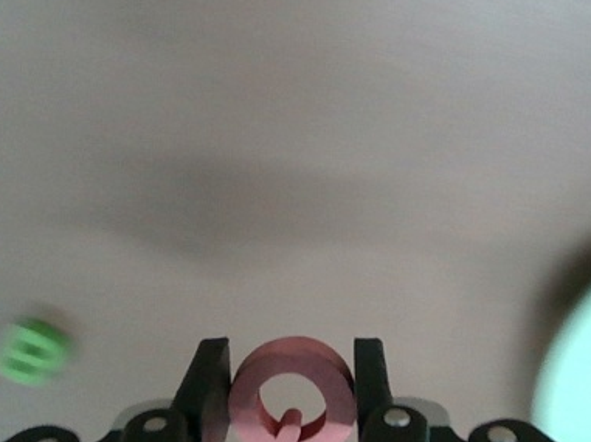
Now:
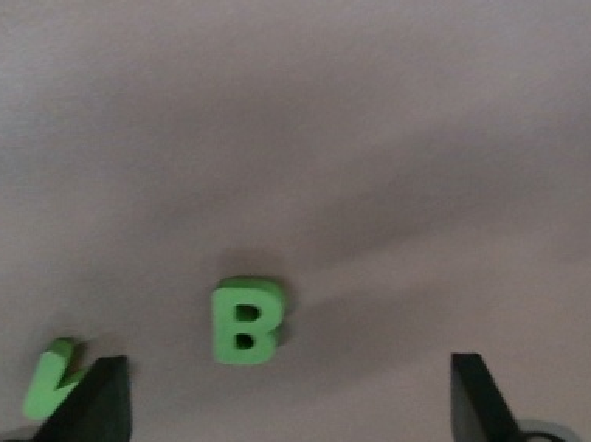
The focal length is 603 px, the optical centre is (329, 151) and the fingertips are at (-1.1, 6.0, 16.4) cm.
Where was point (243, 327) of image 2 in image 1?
[25, 358]
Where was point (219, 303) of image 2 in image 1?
[14, 334]
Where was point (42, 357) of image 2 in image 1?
out of view
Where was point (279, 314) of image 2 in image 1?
[61, 362]
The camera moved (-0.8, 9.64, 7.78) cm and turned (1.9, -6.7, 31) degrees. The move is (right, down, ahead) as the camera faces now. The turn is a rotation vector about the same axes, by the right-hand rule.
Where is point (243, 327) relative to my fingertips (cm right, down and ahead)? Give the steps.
Same point in image 1: (25, 358)
Lens distortion: small
With the camera's turn undone = (25, 358) rotated by (-1.9, 6.7, -31) degrees = (250, 478)
Shift in y = 478 − 327 = 151 px
Pixels from centre = 478 − 151 = 327 px
Depth = (focal length × move down − pixels from centre × move ahead) ÷ shift = (603 × 9.64 − 327 × 7.78) ÷ 151 = (5812.92 − 2544.06) ÷ 151 = 3268.86 ÷ 151 = 21.6 cm
Right of the camera = (x − centre x) × depth ÷ focal length = (243 − 329) × 21.6 ÷ 603 = -3.1 cm
Down from the camera = (y − centre y) × depth ÷ focal length = (327 − 151) × 21.6 ÷ 603 = 6.3 cm
Offset = (right, down, depth) − fingertips = (-3.1, 6.3, 21.6) − (-1.1, 6.0, 16.4) = (-2.0, 0.3, 5.2) cm
Is that point where the fingertips would close? no
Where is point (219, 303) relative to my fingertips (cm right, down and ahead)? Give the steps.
Same point in image 1: (14, 334)
Lens distortion: small
With the camera's turn undone = (14, 334) rotated by (-1.9, 6.7, -31) degrees = (230, 462)
Shift in y = 462 − 303 = 159 px
Pixels from centre = 462 − 151 = 311 px
Depth = (focal length × move down − pixels from centre × move ahead) ÷ shift = (603 × 9.64 − 311 × 7.78) ÷ 159 = (5812.92 − 2419.58) ÷ 159 = 3393.34 ÷ 159 = 21.3 cm
Right of the camera = (x − centre x) × depth ÷ focal length = (219 − 329) × 21.3 ÷ 603 = -3.9 cm
Down from the camera = (y − centre y) × depth ÷ focal length = (303 − 151) × 21.3 ÷ 603 = 5.4 cm
Offset = (right, down, depth) − fingertips = (-3.9, 5.4, 21.3) − (-1.1, 6.0, 16.4) = (-2.8, -0.6, 4.9) cm
Is that point where the fingertips would close? no
